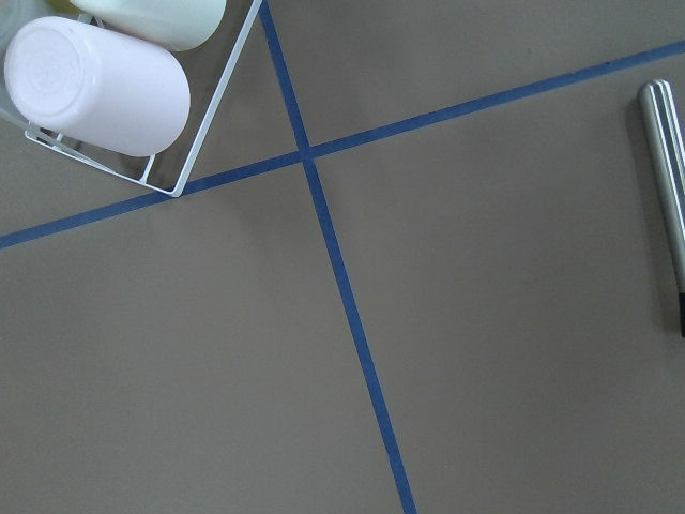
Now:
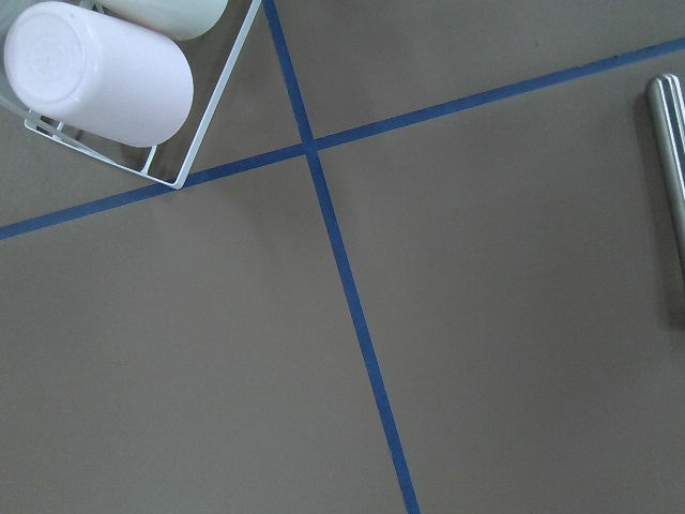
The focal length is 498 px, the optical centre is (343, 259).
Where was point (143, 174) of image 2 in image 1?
[142, 182]
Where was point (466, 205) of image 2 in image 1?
[461, 210]
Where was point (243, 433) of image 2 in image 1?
[242, 438]
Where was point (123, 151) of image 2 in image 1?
[122, 160]
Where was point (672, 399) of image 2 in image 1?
[668, 402]
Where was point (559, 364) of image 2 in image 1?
[555, 367]
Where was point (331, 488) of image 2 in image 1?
[329, 493]
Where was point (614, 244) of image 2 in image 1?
[608, 248]
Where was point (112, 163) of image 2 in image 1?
[112, 172]
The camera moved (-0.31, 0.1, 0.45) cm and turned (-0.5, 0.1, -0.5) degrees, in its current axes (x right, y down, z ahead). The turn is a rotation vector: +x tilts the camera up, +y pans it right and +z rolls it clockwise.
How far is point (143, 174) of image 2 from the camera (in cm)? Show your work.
In image 1: (142, 182)
Lens distortion: small
Corrected for the turn = (142, 182) rotated by (0.5, -0.1, 0.5) degrees = (141, 176)
Parallax in x = 141 - 143 = -2 px, too small to triangulate
Depth by eye ≈ 39.5 cm
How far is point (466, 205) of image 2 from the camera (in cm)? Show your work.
In image 1: (461, 210)
Lens distortion: small
Corrected for the turn = (461, 210) rotated by (0.5, -0.1, 0.5) degrees = (461, 207)
Parallax in x = 461 - 466 = -5 px, too small to triangulate
Depth by eye ≈ 40.5 cm
